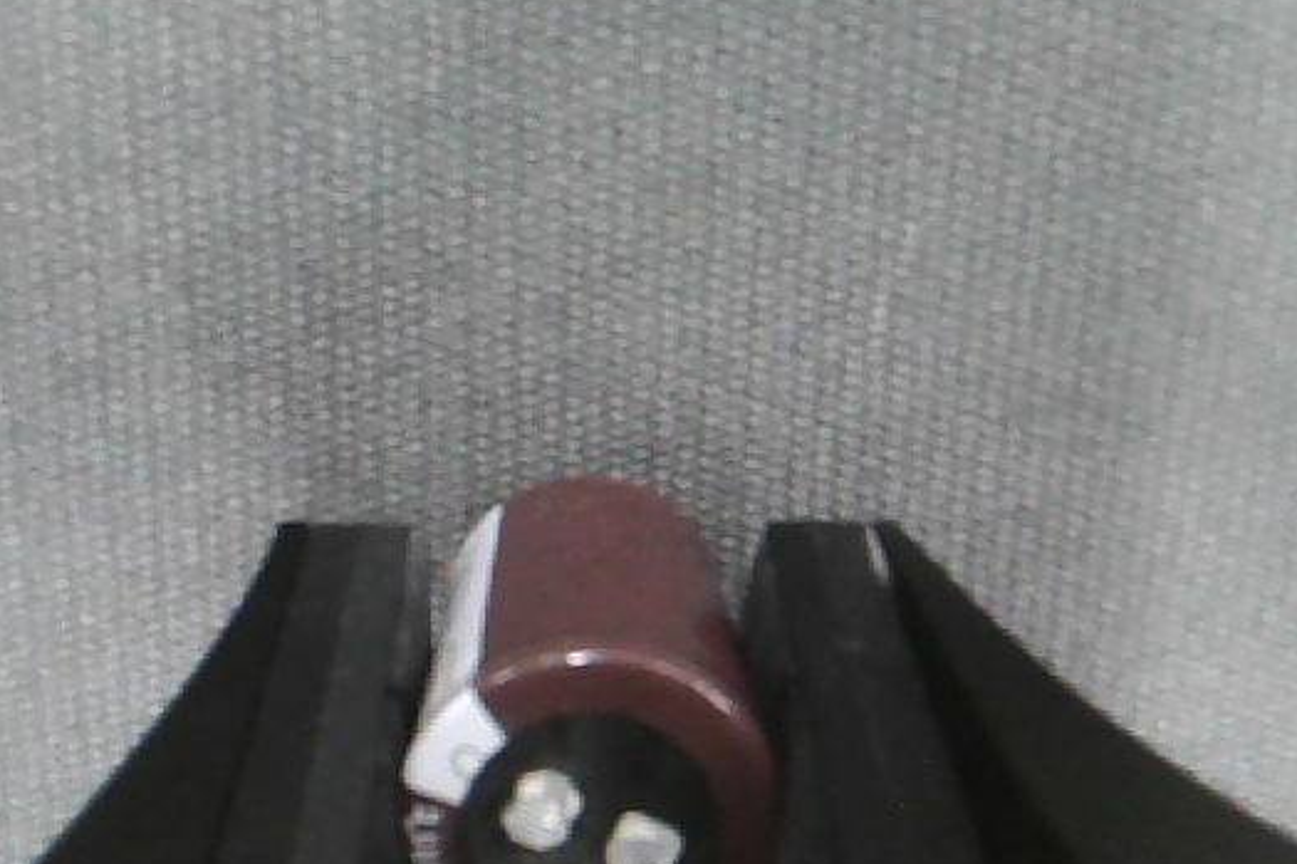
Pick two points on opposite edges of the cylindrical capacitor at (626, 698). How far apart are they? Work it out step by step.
Actual span ~ 2.4 cm
Endpoints: (426, 698), (751, 698)
Span in the image = 751 - 426 = 325 px
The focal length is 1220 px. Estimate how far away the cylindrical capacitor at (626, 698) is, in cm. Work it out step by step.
Distance = focal length * actual span / span in the image = 1220 * 2.4 / 325 = 9.0 cm
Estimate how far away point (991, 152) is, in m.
0.122
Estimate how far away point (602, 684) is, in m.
0.087
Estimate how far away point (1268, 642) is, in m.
0.132
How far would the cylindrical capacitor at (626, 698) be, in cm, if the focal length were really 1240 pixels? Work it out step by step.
Distance = focal length * actual span / span in the image = 1240 * 2.4 / 325 = 9.2 cm
